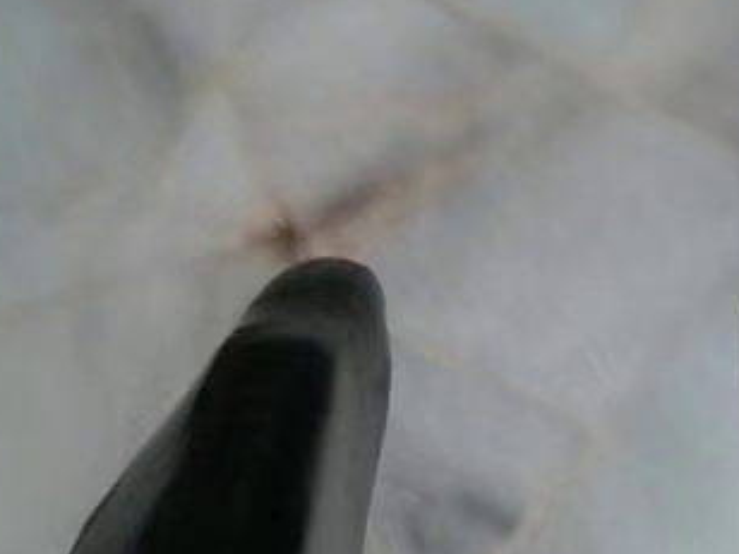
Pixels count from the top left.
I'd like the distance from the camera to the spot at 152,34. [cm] 81.4
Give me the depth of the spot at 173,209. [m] 0.761
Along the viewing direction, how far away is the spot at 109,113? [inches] 31.7
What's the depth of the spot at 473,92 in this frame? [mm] 734
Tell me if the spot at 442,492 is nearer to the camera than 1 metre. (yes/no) Yes
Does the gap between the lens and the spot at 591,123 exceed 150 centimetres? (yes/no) No
